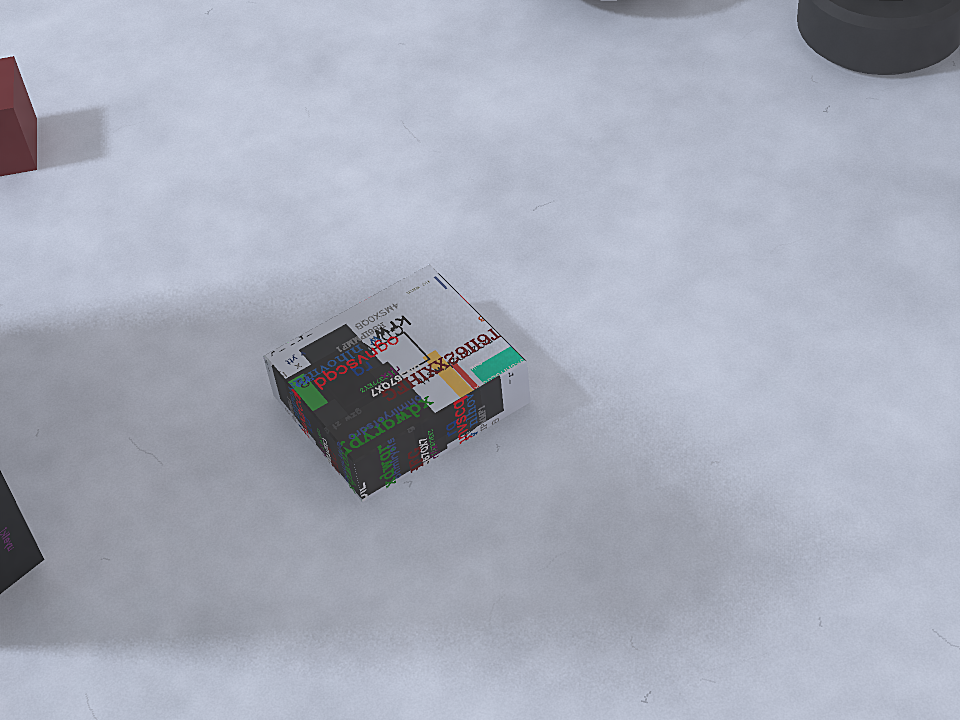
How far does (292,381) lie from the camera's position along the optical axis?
2.203ft

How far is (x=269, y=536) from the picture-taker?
655 millimetres

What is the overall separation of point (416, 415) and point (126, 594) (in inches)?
5.29

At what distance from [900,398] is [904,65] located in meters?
0.207

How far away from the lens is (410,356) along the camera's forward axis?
67.6 cm

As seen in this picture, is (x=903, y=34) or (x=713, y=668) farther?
(x=903, y=34)

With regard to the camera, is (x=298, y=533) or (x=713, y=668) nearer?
(x=713, y=668)

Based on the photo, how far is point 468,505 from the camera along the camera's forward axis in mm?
658

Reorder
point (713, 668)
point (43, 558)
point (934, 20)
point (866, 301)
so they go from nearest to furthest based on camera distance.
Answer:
1. point (713, 668)
2. point (43, 558)
3. point (866, 301)
4. point (934, 20)

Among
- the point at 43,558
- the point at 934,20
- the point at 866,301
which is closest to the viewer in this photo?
the point at 43,558

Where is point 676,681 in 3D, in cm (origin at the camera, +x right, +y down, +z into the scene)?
(7.2, 11.8, 59.9)

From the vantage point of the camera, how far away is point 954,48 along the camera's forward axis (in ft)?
2.662

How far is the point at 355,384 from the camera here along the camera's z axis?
0.668 metres

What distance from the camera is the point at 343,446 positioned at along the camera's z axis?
0.647m

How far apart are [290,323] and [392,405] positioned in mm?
94

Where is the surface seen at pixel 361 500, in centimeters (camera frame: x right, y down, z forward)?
(-4.8, 5.7, 66.1)

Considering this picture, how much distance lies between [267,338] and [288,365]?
0.052 metres

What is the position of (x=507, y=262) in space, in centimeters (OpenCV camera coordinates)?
(1.3, -4.5, 74.6)

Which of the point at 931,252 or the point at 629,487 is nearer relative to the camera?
the point at 629,487

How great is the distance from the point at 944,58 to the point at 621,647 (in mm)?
371

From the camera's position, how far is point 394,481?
0.666 meters

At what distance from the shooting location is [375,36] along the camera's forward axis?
862 mm

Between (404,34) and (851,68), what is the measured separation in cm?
23.2
